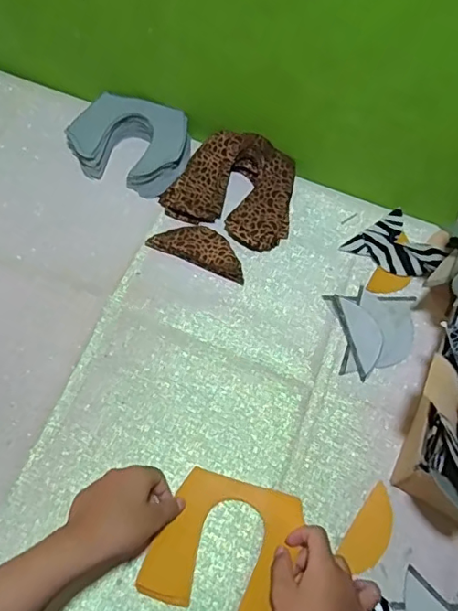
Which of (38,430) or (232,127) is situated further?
(232,127)

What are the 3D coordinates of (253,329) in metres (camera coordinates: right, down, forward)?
(0.029, 0.029, 0.638)

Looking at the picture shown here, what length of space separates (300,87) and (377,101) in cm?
9.0

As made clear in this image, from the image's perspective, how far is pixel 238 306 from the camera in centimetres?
64.9

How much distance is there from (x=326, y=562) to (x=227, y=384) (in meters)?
0.21

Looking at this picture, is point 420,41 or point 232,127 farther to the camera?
point 232,127

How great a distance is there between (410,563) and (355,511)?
0.07 metres

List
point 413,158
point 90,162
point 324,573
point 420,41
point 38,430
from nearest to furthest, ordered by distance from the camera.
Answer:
1. point 324,573
2. point 420,41
3. point 38,430
4. point 413,158
5. point 90,162

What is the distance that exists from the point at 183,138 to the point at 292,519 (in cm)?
48.7

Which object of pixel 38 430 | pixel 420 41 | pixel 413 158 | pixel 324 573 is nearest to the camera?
pixel 324 573

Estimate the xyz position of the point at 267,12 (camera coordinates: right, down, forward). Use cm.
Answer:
(4.0, -30.3, 55.0)

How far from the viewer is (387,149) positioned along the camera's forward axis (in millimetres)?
637

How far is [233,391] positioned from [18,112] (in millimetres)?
495

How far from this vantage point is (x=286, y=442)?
1.922 feet

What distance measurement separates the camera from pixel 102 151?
2.342ft

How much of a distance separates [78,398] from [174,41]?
428mm

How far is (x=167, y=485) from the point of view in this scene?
1.803ft

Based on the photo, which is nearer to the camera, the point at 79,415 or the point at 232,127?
the point at 79,415

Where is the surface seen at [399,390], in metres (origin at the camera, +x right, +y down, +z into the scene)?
(0.194, 0.097, 0.612)

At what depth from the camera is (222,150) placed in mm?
706

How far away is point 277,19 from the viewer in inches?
21.72

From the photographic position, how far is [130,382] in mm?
603

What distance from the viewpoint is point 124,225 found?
69.4cm
